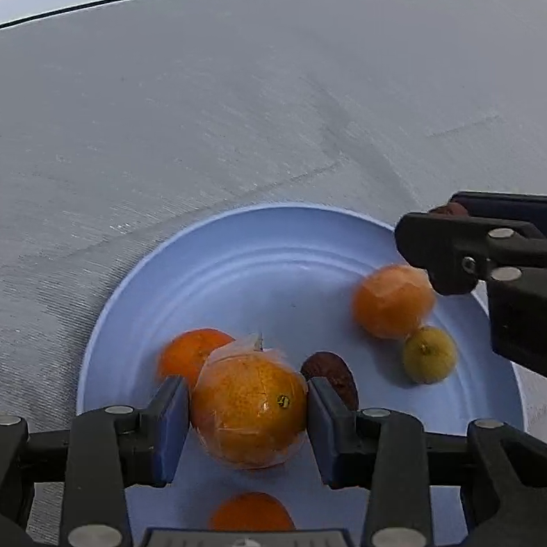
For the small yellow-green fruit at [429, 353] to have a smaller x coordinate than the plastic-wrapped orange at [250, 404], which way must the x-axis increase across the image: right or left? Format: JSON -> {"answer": "left"}
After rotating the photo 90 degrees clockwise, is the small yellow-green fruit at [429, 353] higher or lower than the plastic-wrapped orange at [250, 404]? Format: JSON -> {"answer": "lower"}
